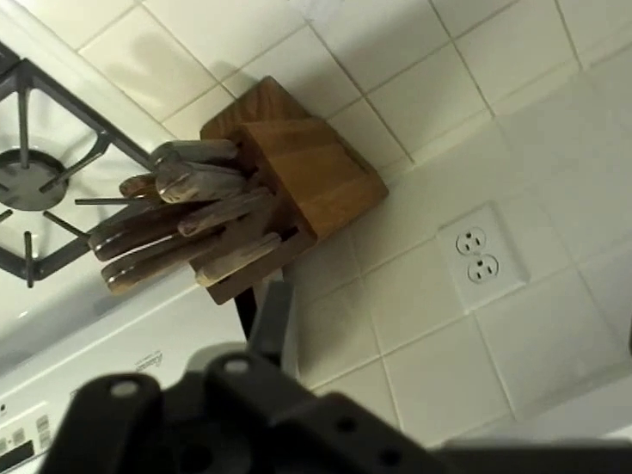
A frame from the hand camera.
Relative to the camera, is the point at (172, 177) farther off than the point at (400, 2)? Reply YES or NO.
NO
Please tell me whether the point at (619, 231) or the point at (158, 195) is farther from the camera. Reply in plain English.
Of the point at (619, 231) and the point at (158, 195), the more distant from the viewpoint is the point at (619, 231).
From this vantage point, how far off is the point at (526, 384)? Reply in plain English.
From the viewpoint of this photo, the point at (526, 384) is 23.2 inches away.
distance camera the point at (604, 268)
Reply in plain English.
The range from the camera to the point at (604, 268) is 23.7 inches.
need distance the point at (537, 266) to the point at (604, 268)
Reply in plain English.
The direct distance between the point at (537, 266) and the point at (604, 268) works out to 2.6 inches.
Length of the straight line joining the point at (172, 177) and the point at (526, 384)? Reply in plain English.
Taking depth into account, the point at (172, 177) and the point at (526, 384) are 15.1 inches apart.
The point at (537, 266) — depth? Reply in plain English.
In camera coordinates, the point at (537, 266) has a depth of 25.2 inches.
